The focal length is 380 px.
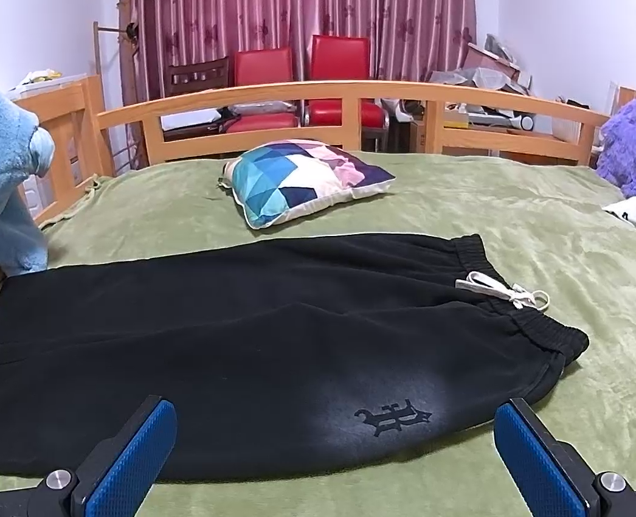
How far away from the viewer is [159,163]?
1170 millimetres

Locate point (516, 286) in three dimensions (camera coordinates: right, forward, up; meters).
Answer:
(0.313, 0.534, -0.039)

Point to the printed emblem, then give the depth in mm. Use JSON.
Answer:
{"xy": [391, 417], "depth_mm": 343}

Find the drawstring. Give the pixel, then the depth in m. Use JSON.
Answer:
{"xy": [504, 292], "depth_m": 0.479}

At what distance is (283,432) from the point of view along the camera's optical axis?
1.100ft

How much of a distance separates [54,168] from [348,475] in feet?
3.698

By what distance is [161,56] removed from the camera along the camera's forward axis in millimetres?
2124

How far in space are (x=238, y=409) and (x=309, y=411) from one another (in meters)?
0.073

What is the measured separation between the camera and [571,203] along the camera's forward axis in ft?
2.954

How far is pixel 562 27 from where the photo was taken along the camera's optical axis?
4.654ft

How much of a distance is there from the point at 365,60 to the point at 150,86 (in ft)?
4.738

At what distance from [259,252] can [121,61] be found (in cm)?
247.8

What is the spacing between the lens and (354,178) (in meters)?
0.833

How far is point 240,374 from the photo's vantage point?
39.6 centimetres

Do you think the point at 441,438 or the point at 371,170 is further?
the point at 371,170

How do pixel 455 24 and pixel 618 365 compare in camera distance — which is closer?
pixel 618 365

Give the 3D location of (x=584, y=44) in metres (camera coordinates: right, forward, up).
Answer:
(1.279, 1.277, 1.101)

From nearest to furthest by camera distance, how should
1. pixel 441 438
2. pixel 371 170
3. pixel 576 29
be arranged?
pixel 441 438 < pixel 371 170 < pixel 576 29

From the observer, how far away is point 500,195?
0.921m
